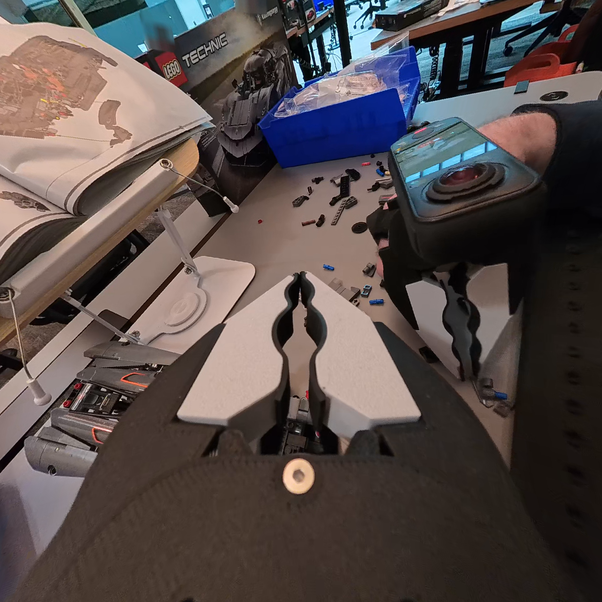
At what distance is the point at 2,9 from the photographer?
371.0 cm

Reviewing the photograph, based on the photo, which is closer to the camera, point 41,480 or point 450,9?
point 41,480

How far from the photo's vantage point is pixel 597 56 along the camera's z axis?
1.093m

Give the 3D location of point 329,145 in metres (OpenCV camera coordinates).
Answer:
(0.058, -0.320, 0.519)

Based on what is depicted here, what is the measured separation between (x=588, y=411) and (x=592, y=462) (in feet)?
0.102

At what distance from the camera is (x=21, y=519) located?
274 mm

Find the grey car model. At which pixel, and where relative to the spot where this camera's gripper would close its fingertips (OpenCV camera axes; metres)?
[97, 420], offset (-0.170, 0.115, 0.059)

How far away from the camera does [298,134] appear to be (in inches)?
20.40

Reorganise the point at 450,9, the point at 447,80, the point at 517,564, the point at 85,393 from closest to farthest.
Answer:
1. the point at 517,564
2. the point at 85,393
3. the point at 450,9
4. the point at 447,80

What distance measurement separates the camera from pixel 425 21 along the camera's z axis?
3.922 feet

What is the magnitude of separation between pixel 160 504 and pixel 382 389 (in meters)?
0.055

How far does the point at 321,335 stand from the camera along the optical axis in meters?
0.096

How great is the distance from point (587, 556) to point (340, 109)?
1.905 ft

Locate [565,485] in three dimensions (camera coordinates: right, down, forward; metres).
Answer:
(0.159, 0.111, 0.152)

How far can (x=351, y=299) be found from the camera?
305 millimetres

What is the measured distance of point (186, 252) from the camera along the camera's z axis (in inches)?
15.48

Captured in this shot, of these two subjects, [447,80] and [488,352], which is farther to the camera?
[447,80]

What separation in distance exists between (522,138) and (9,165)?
0.419 m
